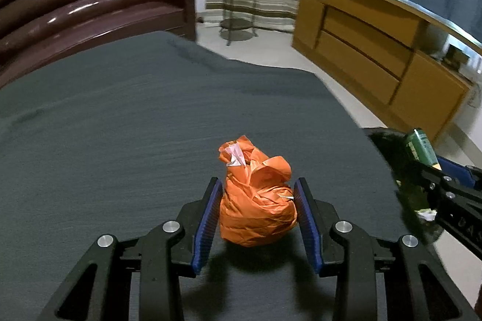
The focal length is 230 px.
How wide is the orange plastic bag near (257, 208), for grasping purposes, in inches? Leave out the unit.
1.3

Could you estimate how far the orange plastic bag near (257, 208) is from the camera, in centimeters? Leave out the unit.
9.5

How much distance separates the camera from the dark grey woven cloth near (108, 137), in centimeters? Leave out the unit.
19.2

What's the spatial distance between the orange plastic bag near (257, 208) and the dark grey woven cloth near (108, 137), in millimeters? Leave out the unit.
182

